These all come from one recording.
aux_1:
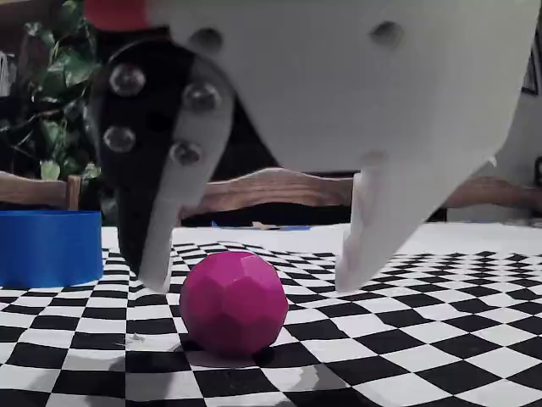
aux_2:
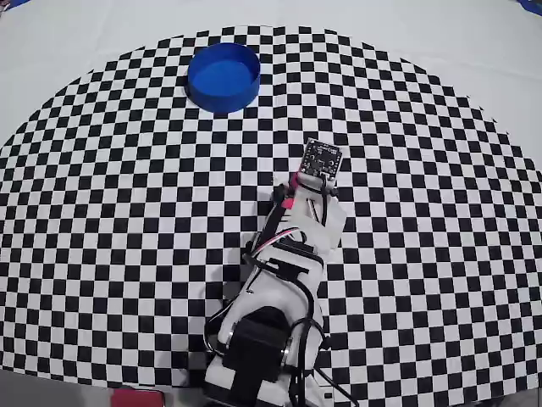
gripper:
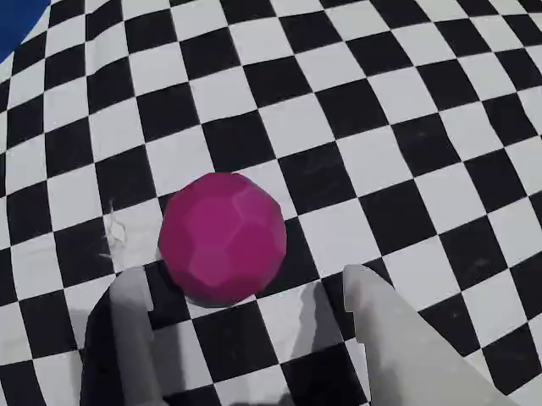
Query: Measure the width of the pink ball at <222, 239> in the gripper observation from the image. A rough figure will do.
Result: 3 cm
